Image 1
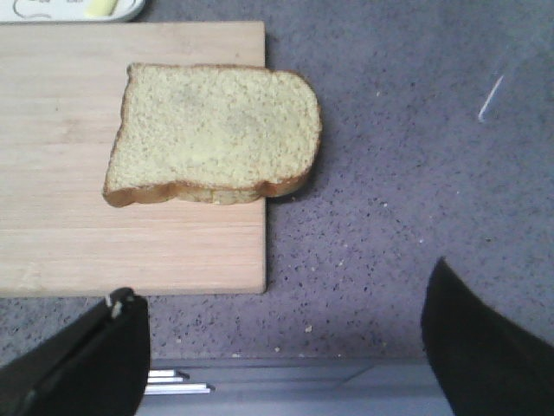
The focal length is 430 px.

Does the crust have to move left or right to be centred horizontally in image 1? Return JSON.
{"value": "right"}
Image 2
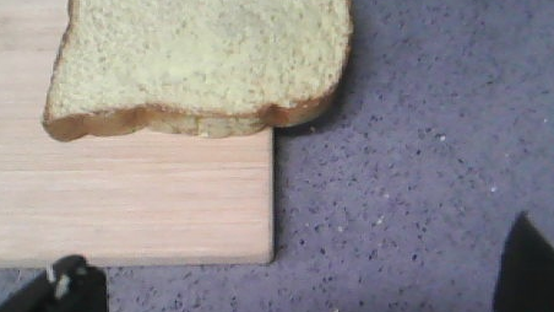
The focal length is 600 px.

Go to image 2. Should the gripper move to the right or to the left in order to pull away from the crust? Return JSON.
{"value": "right"}
